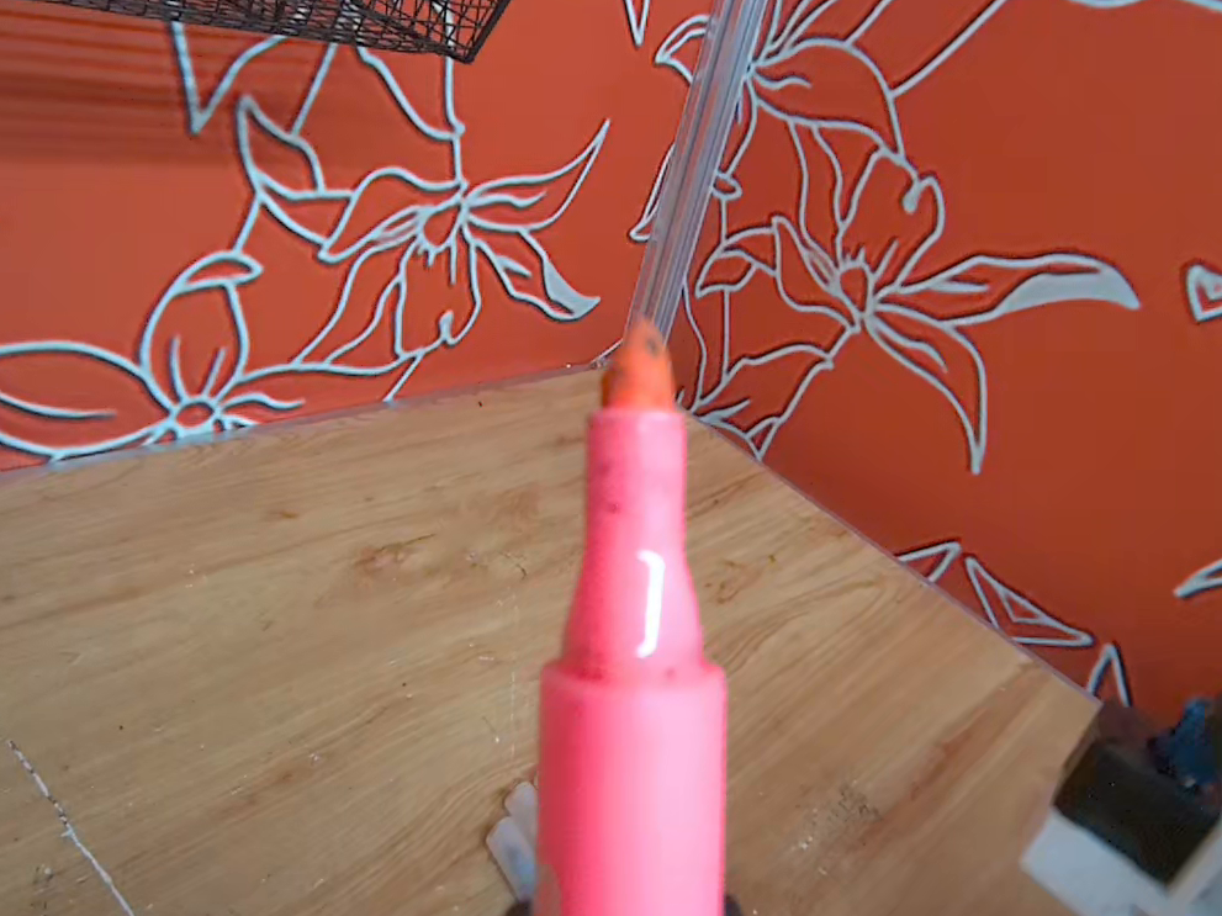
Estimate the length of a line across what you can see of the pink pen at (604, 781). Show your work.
Physical size ≈ 1.4 cm
Opposite edges: (539, 780), (724, 783)
Size in pixels = √((724 - 539)² + (783 - 780)²) = 185 px
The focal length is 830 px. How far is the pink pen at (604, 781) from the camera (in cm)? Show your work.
Depth = focal length × physical size / size in pixels = 830 × 1.4 / 185 = 6.3 cm
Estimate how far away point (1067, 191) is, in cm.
60.8
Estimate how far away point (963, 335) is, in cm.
68.1
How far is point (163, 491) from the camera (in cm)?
51.7
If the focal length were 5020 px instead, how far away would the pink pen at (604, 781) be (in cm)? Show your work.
Depth = focal length × physical size / size in pixels = 5020 × 1.4 / 185 = 38.0 cm
